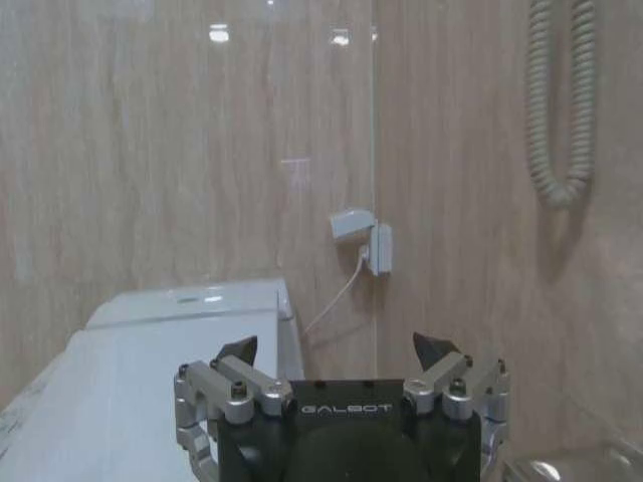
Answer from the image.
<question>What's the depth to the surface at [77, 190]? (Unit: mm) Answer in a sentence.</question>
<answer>The photo places the surface at [77, 190] at a depth of 844 mm.</answer>
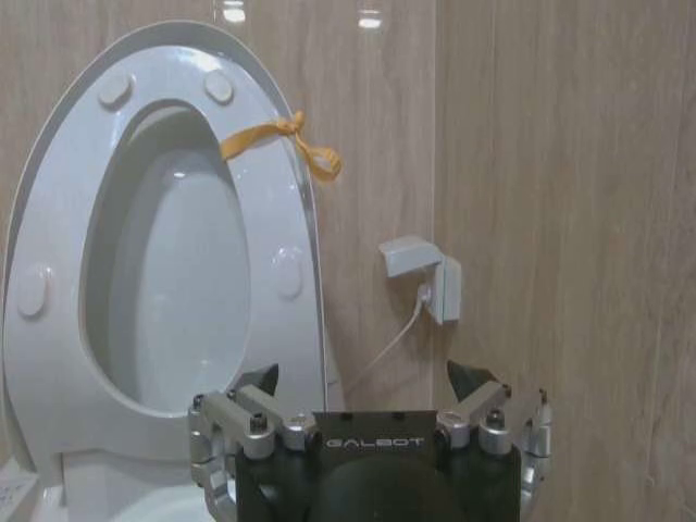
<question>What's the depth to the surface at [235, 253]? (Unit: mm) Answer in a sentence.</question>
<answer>The photo places the surface at [235, 253] at a depth of 502 mm.</answer>
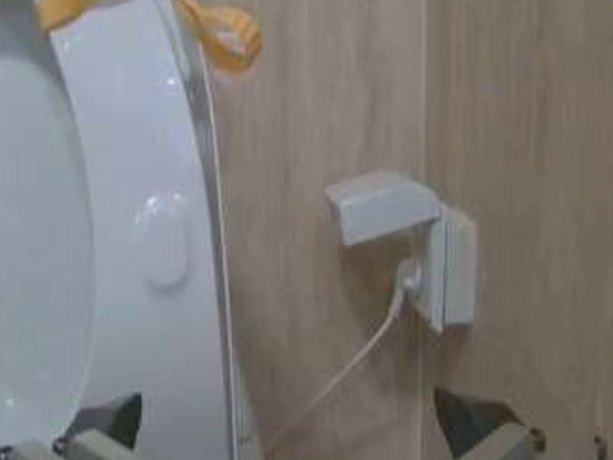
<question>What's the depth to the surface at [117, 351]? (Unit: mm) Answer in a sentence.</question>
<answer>The photo places the surface at [117, 351] at a depth of 388 mm.</answer>
